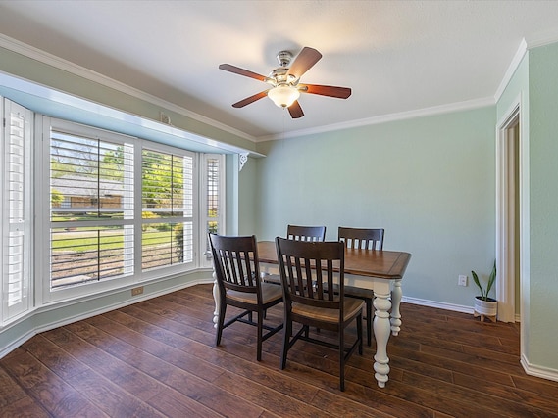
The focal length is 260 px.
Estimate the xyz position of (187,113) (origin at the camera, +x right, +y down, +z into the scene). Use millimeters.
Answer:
(-1114, -1177, 3168)

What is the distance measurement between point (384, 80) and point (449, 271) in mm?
2233

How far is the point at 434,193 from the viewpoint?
3.03 metres

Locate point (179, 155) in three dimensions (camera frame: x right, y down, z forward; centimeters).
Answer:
(-142, -77, 371)

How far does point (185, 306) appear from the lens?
3.04 m

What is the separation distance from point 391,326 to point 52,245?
131 inches

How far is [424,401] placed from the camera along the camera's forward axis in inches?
60.2

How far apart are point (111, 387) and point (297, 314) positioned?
4.26 ft

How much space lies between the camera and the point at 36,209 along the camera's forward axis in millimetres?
2423

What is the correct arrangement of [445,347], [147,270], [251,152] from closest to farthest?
[445,347]
[147,270]
[251,152]

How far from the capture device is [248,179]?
4.29 meters

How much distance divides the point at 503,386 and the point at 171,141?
12.8 ft

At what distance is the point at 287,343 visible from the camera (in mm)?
1862

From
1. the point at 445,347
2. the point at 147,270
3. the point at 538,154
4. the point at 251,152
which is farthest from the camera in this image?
the point at 251,152

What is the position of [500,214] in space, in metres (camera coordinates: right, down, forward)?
(2.27, 0.06, 2.60)

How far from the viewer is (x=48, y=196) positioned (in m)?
2.50

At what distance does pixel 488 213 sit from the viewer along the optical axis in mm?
2755

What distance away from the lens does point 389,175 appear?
3.29 m

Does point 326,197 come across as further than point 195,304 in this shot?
Yes

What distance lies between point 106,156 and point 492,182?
425 centimetres

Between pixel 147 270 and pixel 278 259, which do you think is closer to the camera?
pixel 278 259

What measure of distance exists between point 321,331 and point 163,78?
2761mm

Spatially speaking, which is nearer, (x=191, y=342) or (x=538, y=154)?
(x=538, y=154)
